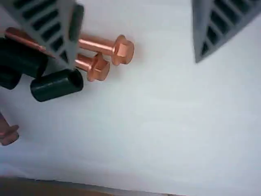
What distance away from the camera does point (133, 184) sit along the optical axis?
0.20 metres

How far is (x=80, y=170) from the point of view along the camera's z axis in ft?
0.67

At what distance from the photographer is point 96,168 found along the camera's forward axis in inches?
7.96

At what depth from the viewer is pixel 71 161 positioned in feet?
0.66

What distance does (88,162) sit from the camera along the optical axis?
0.662ft
